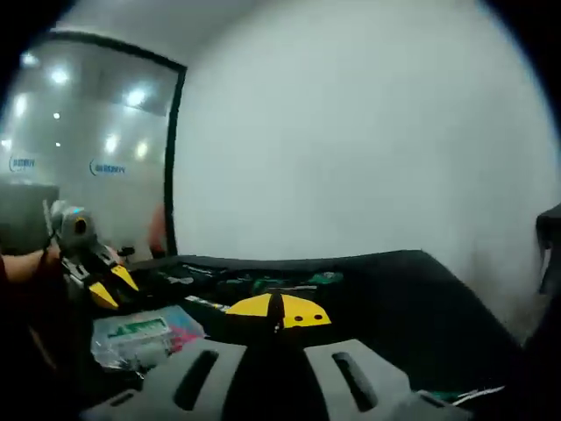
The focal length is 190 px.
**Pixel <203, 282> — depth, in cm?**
Around 33.5 cm.

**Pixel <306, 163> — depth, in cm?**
Around 64.0 cm.

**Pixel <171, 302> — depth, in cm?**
Around 23.1 cm.

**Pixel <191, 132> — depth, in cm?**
Around 98.5 cm.

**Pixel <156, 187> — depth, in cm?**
Around 100.6 cm.

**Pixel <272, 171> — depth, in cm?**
Around 70.9 cm.

